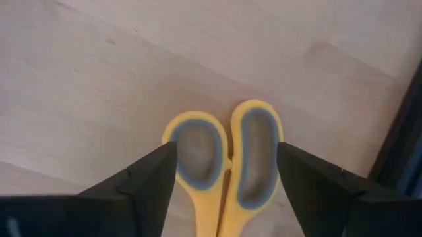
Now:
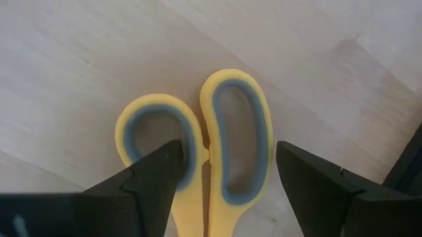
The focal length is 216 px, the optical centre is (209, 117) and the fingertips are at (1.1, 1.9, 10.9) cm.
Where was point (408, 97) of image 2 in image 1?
[383, 80]
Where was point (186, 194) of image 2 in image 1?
[206, 199]
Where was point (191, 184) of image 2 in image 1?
[212, 189]
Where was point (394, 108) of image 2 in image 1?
[373, 92]
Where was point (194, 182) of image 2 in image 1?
[215, 188]
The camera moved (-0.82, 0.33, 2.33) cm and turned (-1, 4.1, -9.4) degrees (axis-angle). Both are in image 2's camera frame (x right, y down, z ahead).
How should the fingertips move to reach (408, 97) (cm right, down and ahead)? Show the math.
In image 1: (383, 80)
Lens distortion: small
With the camera's turn undone = (383, 80) rotated by (1, -4.1, 9.4) degrees = (363, 104)
Shift in x = 363 − 408 = -45 px
Pixels from centre = 363 − 209 = 154 px
Depth = (focal length × move right − pixels from centre × move ahead) / shift = (216 × (-0.82) − 154 × 2.33) / (-45) = (-177.12 − 358.82) / (-45) = -535.94 / (-45) = 11.9 cm
Right of the camera = (x − centre x) × depth / focal length = (408 − 209) × 11.9 / 216 = 11.0 cm
Down from the camera = (y − centre y) × depth / focal length = (97 − 117) × 11.9 / 216 = -1.1 cm
From the fingertips = (right, down, depth) − fingertips = (11.0, -1.1, 11.9) − (1.1, 1.9, 10.9) = (9.9, -3.0, 1.0) cm
Between the fingers? no
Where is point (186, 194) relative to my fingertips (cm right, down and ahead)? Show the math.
In image 1: (206, 199)
Lens distortion: small
With the camera's turn undone = (206, 199) rotated by (1, -4.1, 9.4) degrees = (178, 192)
Shift in x = 178 − 186 = -8 px, too small to triangulate
Depth by eye ≈ 9.9 cm
Right of the camera = (x − centre x) × depth / focal length = (186 − 209) × 9.9 / 216 = -1.1 cm
Down from the camera = (y − centre y) × depth / focal length = (194 − 117) × 9.9 / 216 = 3.5 cm
From the fingertips = (right, down, depth) − fingertips = (-1.1, 3.5, 9.9) − (1.1, 1.9, 10.9) = (-2.2, 1.6, -1.0) cm
Between the fingers? maybe
